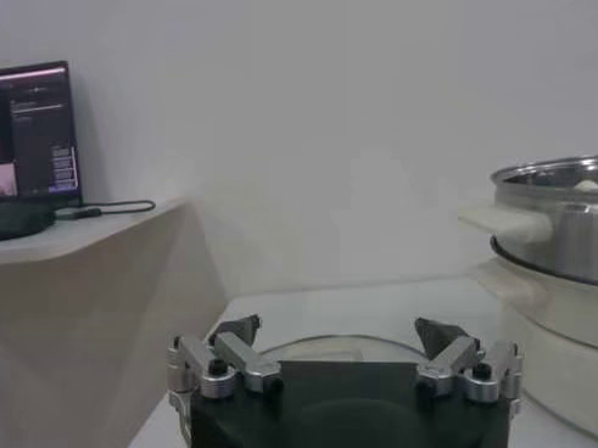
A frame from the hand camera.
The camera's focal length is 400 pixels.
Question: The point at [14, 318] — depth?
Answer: 88.7cm

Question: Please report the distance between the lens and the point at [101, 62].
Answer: 74.5cm

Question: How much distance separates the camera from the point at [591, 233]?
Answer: 29.3cm

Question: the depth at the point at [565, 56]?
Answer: 61.9cm

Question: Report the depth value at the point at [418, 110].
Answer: 67.1cm

